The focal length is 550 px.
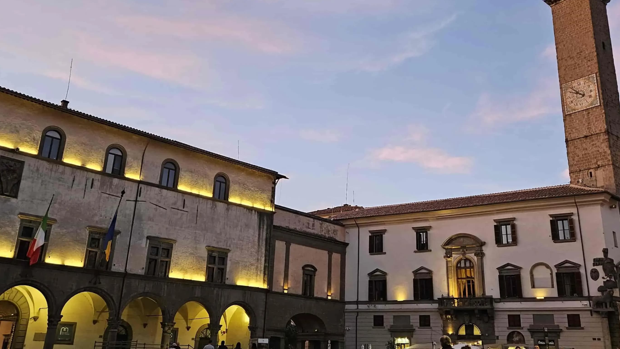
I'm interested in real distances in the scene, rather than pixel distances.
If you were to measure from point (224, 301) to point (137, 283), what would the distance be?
5630 millimetres

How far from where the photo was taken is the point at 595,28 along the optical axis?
145ft

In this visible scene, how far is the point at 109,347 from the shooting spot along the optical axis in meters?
28.0

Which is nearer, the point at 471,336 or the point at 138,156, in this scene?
the point at 138,156

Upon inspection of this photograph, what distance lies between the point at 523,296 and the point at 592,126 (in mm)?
14961

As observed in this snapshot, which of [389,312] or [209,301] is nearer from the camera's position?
[209,301]

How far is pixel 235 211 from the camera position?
35.4m

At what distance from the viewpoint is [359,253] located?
43.9 metres

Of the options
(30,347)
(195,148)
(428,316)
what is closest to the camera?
(30,347)

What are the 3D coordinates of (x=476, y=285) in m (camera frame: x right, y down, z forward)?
(11.67, 7.80, 38.60)

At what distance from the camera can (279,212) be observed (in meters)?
38.7

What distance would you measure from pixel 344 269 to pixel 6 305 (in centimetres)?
2373

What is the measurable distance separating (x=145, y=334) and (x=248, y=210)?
9.48 metres

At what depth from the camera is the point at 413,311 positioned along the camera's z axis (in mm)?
40464

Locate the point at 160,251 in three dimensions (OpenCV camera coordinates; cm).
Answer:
(-832, 427, 3146)

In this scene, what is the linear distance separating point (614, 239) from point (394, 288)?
1556 cm

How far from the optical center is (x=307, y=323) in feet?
133

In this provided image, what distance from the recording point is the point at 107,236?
27762 mm

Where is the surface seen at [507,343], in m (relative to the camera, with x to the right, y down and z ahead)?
(13.00, 11.11, 36.22)

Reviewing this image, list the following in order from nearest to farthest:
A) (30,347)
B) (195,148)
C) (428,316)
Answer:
(30,347) < (195,148) < (428,316)

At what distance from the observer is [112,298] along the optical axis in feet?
95.0

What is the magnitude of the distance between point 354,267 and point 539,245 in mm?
14053
